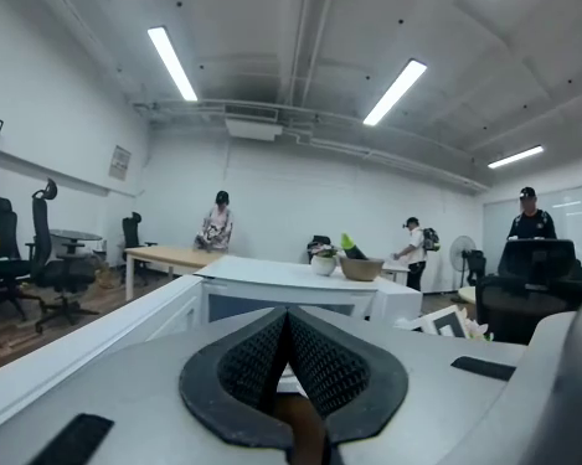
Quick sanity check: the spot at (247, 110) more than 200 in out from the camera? No.
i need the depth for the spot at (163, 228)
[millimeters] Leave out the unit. 3198
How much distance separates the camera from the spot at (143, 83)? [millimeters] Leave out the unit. 2002
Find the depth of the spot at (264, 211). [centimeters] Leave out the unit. 344.3
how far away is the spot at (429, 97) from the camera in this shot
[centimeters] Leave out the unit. 243.3
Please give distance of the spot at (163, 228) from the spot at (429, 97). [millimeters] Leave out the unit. 5561
